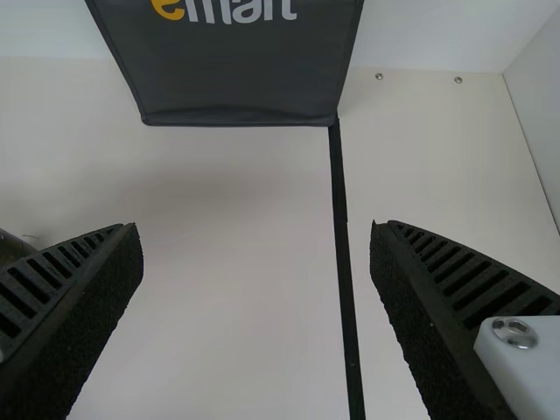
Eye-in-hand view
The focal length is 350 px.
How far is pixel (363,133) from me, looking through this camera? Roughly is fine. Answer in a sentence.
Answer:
That's 53cm.
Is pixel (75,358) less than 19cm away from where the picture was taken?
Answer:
Yep.
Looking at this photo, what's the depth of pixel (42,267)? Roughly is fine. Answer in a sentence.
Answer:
The camera is 8cm from pixel (42,267).
